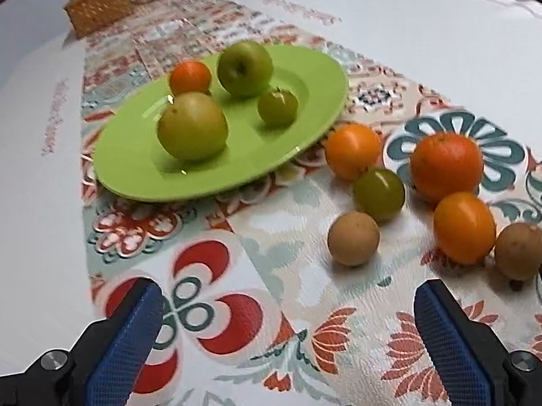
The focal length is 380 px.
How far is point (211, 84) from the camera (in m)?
0.365
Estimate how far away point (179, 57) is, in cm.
47.7
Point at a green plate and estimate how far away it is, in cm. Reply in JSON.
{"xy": [131, 162], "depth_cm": 28.5}
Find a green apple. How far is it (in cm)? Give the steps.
Location: (242, 67)
Edges: (220, 80), (271, 58)
Size in the image = sqrt((271 - 220)^2 + (80 - 58)^2) = 56 px
True size ≈ 4.8 cm
Distance from the camera = focal length * true size / size in the image = 380 * 4.8 / 56 = 32.6 cm
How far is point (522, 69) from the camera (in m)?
0.296
